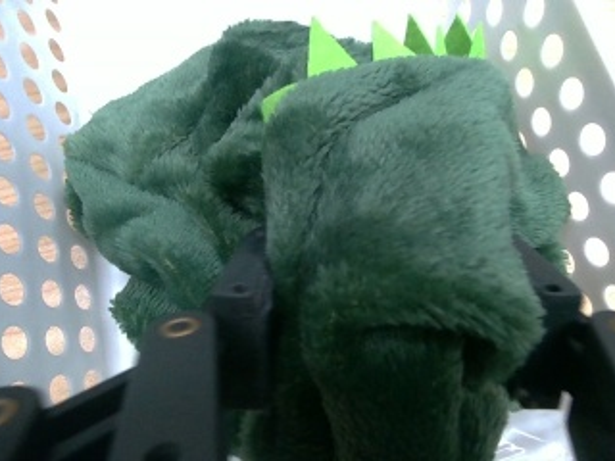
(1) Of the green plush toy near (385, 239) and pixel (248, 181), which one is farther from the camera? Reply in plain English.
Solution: Of pixel (248, 181) and the green plush toy near (385, 239), the more remote from the camera is pixel (248, 181).
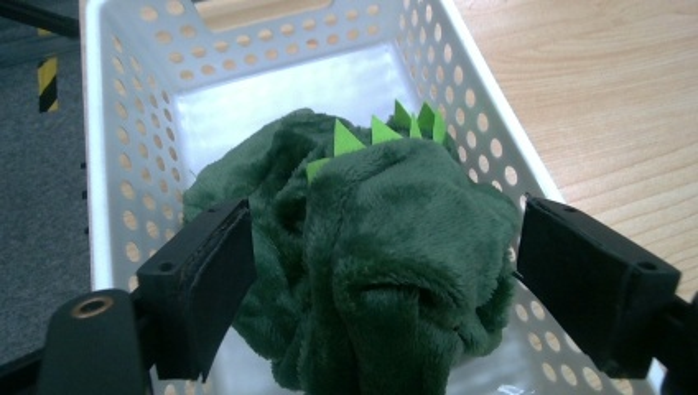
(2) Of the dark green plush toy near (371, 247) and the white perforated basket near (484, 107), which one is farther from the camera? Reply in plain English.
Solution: Of the white perforated basket near (484, 107) and the dark green plush toy near (371, 247), the more remote from the camera is the white perforated basket.
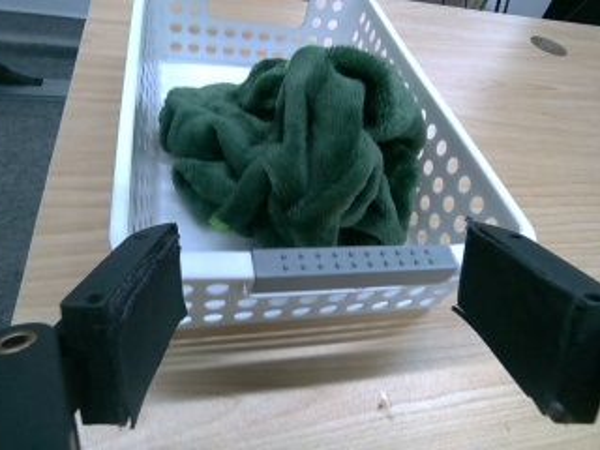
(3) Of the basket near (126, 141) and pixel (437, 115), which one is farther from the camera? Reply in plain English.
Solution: Of pixel (437, 115) and the basket near (126, 141), the more remote from the camera is pixel (437, 115).
